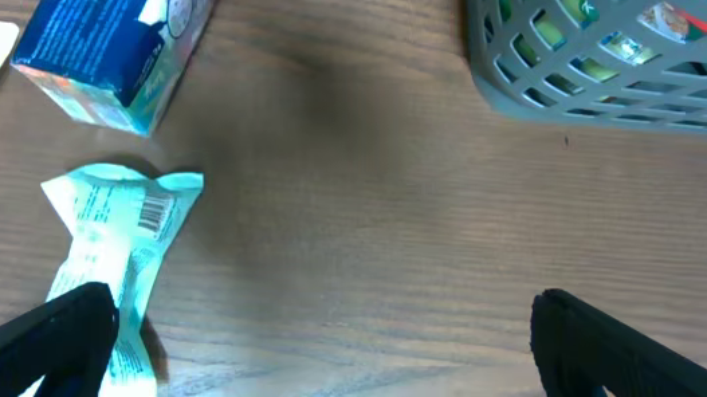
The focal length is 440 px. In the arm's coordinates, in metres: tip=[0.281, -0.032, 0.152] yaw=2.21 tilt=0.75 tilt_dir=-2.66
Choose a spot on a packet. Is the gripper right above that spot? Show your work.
Packet: at (122, 211)
Where the gripper would land: (280, 294)
Offset right in the picture ≈ -0.082 m
Offset up in the picture ≈ 0.039 m
Picture right, in the arm's axes = (cos(yaw), sin(yaw)) = (cos(2.21), sin(2.21)) = (-0.597, 0.803)
Picture up, in the arm's axes = (-sin(yaw), cos(yaw)) = (-0.803, -0.597)
Move = offset right × picture right + offset up × picture up = -0.082 × (-0.597, 0.803) + 0.039 × (-0.803, -0.597) = (0.018, -0.089) m
Goal = tip + move = (0.281, -0.032) + (0.018, -0.089) = (0.299, -0.121) m
Distance to move = √(0.018² + (-0.089)²) = 0.091 m
Lined up (within 0.02 m)? 0.091 ≥ 0.02, so no
